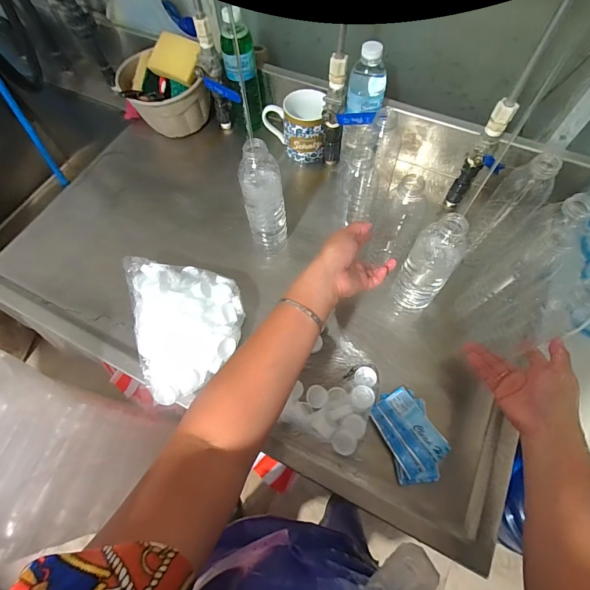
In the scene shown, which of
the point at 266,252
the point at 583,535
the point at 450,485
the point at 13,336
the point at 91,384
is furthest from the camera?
the point at 91,384

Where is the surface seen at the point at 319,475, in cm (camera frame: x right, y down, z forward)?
(3.3, 24.3, 46.0)

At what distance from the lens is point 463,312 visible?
1.747 feet

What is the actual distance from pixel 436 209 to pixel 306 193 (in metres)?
0.262

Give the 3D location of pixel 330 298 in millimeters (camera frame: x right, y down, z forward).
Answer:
(40, 4, 389)

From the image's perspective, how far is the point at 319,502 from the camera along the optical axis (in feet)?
3.933

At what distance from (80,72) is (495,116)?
0.966 meters

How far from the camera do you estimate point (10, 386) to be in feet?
1.531

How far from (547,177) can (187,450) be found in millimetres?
511

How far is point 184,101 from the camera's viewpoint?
0.670 meters

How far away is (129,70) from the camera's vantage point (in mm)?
708

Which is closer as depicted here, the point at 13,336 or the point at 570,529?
the point at 570,529

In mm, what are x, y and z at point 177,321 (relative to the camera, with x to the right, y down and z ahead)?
(-168, 38, 490)

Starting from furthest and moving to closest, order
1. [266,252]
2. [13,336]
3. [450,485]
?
1. [13,336]
2. [266,252]
3. [450,485]

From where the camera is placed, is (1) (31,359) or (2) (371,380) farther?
(1) (31,359)

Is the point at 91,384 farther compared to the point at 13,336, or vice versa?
the point at 91,384

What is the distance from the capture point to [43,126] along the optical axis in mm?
1072

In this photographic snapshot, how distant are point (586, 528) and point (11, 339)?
172.7 centimetres

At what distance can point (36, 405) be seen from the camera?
1.716ft

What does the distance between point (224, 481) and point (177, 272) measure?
1.123ft

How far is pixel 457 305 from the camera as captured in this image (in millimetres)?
541

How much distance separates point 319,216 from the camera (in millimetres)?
727

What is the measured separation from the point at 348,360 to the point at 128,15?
0.851 m
